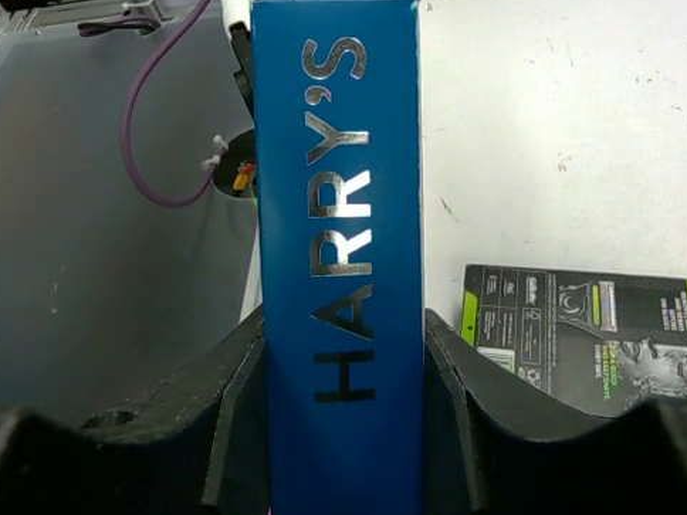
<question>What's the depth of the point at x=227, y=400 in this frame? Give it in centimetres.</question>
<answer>about 8.6cm</answer>
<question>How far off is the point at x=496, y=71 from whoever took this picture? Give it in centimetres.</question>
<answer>about 55.6cm</answer>
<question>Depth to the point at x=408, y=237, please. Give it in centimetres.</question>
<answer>about 11.2cm</answer>
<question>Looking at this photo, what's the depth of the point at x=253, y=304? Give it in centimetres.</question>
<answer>about 46.3cm</answer>
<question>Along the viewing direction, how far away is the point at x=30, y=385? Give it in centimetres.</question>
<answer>about 46.5cm</answer>
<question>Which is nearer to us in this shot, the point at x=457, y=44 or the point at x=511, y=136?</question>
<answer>the point at x=511, y=136</answer>
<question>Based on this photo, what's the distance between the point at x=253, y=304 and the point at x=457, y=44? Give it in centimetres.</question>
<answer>about 35.5cm</answer>
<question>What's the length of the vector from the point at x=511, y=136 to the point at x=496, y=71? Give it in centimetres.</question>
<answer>about 9.2cm</answer>
